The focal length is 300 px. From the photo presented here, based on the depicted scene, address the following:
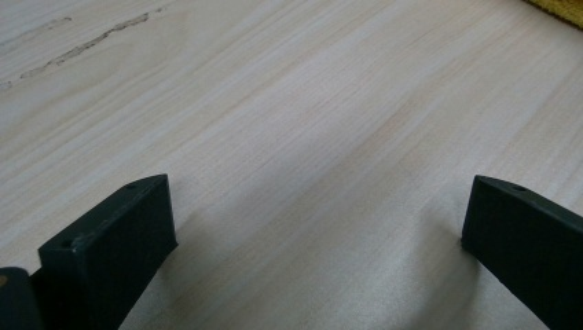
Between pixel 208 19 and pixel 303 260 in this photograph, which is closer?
pixel 303 260

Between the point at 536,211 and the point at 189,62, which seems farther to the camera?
the point at 189,62

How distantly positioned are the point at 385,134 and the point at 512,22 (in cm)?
9.6

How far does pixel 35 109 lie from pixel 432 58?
171mm

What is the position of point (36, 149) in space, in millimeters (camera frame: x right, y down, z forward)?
(-98, -6, 113)

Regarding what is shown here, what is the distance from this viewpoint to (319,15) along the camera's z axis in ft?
0.48

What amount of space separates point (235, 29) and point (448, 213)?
0.12 m

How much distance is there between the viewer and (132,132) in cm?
11.7

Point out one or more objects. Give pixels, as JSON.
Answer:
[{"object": "cloth", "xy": [560, 10]}]

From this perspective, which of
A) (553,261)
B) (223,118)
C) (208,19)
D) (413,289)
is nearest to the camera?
(553,261)

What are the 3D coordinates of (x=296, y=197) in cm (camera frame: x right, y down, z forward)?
(0.2, 1.1, 10.5)

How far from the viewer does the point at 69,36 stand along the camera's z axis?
5.55 inches

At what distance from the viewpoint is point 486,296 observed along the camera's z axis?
90mm

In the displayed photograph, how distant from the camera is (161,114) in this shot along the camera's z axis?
0.396 ft

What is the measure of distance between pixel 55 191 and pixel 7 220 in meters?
0.02

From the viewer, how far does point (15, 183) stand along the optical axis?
0.351ft

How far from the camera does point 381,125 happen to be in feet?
0.39

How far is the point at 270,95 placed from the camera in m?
0.12
